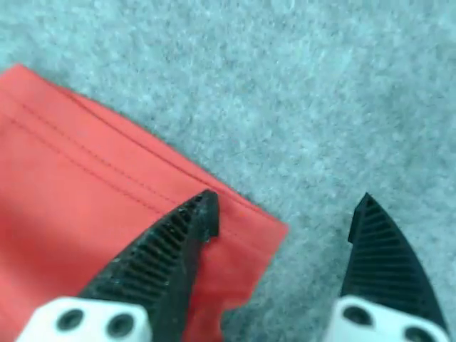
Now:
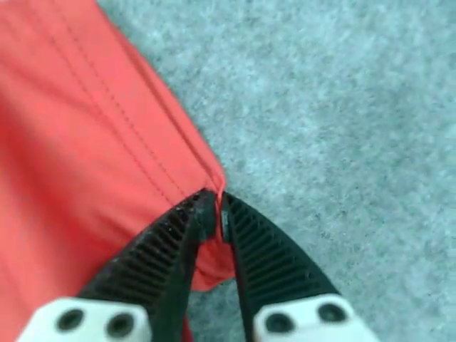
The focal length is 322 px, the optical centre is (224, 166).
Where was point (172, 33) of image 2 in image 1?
[159, 92]
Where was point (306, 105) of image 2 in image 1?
[300, 127]
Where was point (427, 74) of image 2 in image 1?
[417, 69]
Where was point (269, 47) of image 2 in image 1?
[252, 83]
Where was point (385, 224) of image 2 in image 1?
[411, 224]
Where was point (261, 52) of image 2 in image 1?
[246, 89]
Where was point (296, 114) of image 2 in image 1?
[292, 138]
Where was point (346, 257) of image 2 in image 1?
hidden
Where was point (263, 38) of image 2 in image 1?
[245, 76]
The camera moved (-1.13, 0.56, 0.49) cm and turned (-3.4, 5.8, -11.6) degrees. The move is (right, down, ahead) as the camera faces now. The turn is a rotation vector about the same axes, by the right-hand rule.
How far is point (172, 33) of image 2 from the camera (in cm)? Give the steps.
Match in image 1: (159, 92)
Lens distortion: small
Corrected for the turn = (159, 92) rotated by (3.4, -5.8, 11.6) degrees = (142, 54)
Shift in x = 142 − 172 = -30 px
Pixels from centre = 142 − 224 = -82 px
Depth = (focal length × move right − pixels from centre × move ahead) ÷ shift = (322 × (-1.13) − (-82) × 0.49) ÷ (-30) = (-363.86 − (-40.18)) ÷ (-30) = -323.68 ÷ (-30) = 10.8 cm
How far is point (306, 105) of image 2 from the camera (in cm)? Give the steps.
Match in image 1: (300, 127)
Lens distortion: small
Corrected for the turn = (300, 127) rotated by (3.4, -5.8, 11.6) degrees = (275, 121)
Shift in x = 275 − 306 = -31 px
Pixels from centre = 275 − 224 = 51 px
Depth = (focal length × move right − pixels from centre × move ahead) ÷ shift = (322 × (-1.13) − 51 × 0.49) ÷ (-31) = (-363.86 − 24.99) ÷ (-31) = -388.85 ÷ (-31) = 12.5 cm
